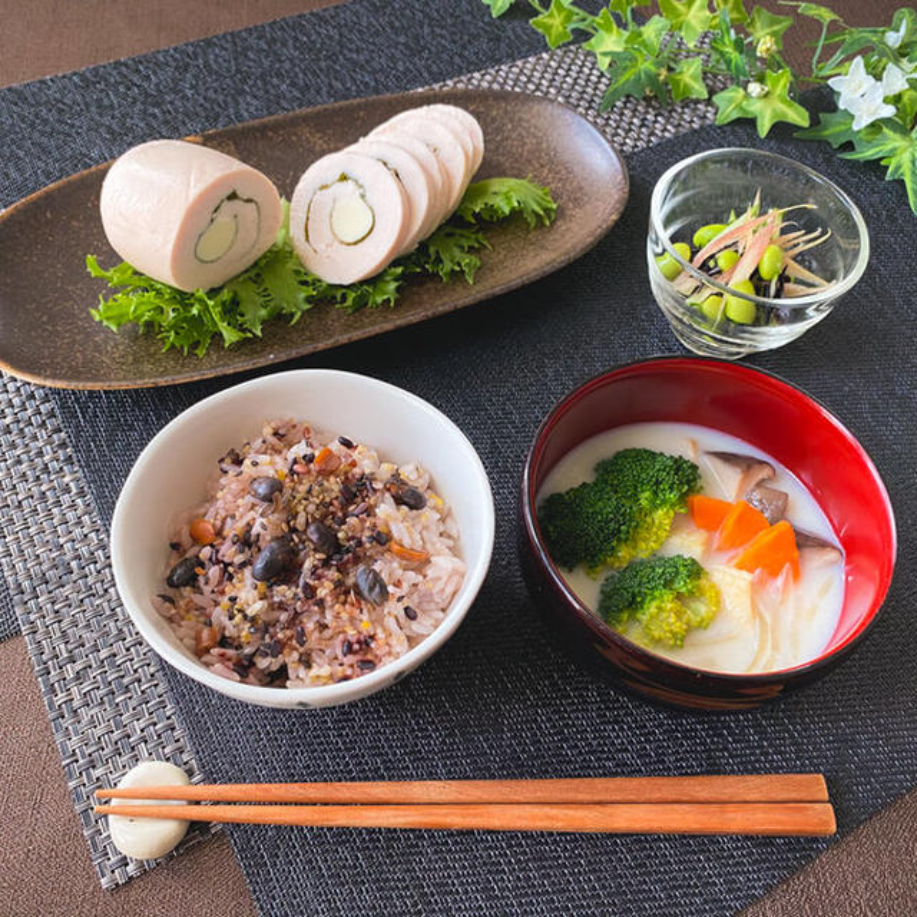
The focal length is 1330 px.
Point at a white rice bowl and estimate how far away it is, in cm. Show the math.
Position in the image: (376, 444)
Edge pixels: (112, 536), (490, 516)
Apparent size = √((490 - 112)² + (536 - 516)²) = 379 px
Real size ≈ 11.7 cm
Distance = focal length × real size / apparent size = 1330 × 11.7 / 379 = 41.1 cm
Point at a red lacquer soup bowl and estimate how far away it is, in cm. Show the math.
Position in the image: (770, 434)
Edge pixels: (529, 457), (893, 563)
Apparent size = √((893 - 529)² + (563 - 457)²) = 379 px
Real size ≈ 12.2 cm
Distance = focal length × real size / apparent size = 1330 × 12.2 / 379 = 42.8 cm
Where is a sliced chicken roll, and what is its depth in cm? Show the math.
Position in the image: (188, 212)
Edge pixels: (102, 195), (275, 231)
Apparent size = √((275 - 102)² + (231 - 195)²) = 177 px
Real size ≈ 6.5 cm
Distance = focal length × real size / apparent size = 1330 × 6.5 / 177 = 48.8 cm
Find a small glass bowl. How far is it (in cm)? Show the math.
Position in the image: (735, 191)
Edge pixels: (649, 234), (867, 257)
Apparent size = √((867 - 649)² + (257 - 234)²) = 219 px
Real size ≈ 8.4 cm
Distance = focal length × real size / apparent size = 1330 × 8.4 / 219 = 51.0 cm
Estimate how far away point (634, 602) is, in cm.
40.9
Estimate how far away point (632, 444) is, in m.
0.451
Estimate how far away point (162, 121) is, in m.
0.582
